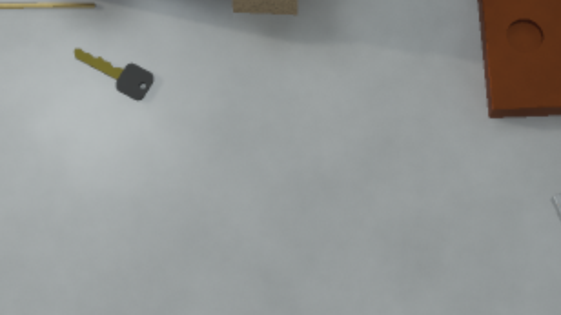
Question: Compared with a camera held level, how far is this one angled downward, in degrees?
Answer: 73 deg

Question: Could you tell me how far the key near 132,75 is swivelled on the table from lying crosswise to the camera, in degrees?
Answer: 29 deg

